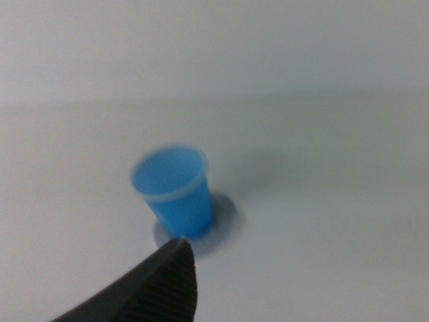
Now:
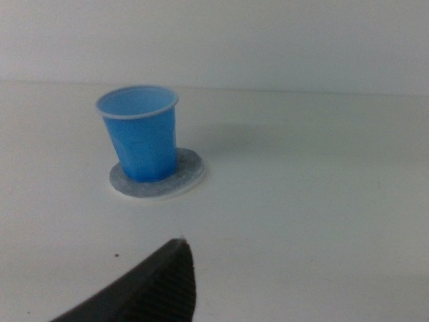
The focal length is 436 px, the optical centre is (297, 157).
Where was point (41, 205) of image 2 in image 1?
[97, 275]
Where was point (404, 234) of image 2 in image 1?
out of view
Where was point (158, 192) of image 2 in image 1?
[201, 251]
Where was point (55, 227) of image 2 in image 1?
hidden
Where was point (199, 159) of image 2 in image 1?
[233, 205]
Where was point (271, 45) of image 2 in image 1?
[289, 58]
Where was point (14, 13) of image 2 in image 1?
[29, 53]
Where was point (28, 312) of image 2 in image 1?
out of view
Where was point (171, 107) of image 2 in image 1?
[202, 177]
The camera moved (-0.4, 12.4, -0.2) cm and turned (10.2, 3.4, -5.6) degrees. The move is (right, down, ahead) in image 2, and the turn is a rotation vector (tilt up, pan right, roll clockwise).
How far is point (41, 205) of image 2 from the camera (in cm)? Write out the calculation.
In image 1: (97, 275)
Lens distortion: small
Without the rotation = (97, 275) rotated by (-10.2, -3.4, 5.6) degrees = (35, 345)
Parallax in y = 345 − 205 = 140 px
Pixels from centre = 345 − 157 = 188 px
Depth = (focal length × move down − pixels from centre × move ahead) / parallax = (436 × 12.4 − 188 × (-0.2)) / 140 = (5406.4 − (-37.6)) / 140 = 5444 / 140 = 38.9 cm
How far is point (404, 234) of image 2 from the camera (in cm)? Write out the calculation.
In image 1: out of view, so can't triangulate
Estimated depth ≈ 37.0 cm
